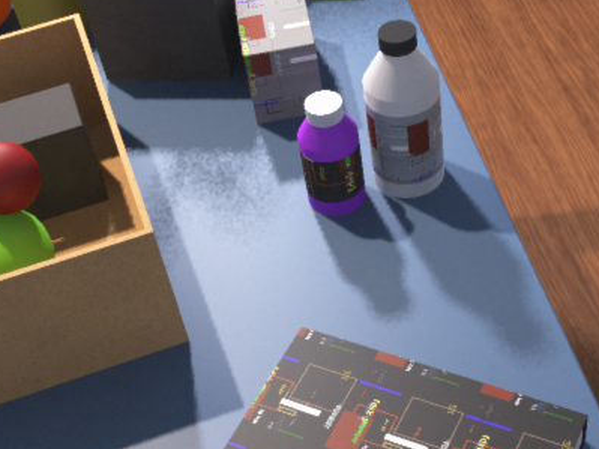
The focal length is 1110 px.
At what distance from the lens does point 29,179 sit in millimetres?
855

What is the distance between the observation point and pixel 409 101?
2.869 ft

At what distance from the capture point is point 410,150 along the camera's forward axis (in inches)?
35.79

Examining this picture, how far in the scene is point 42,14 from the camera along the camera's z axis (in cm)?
115.2

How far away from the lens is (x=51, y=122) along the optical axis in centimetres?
93.9

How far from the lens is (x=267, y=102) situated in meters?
1.027

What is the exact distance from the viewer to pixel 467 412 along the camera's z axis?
0.741 m

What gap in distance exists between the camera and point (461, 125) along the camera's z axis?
100.3cm

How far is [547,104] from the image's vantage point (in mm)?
2111
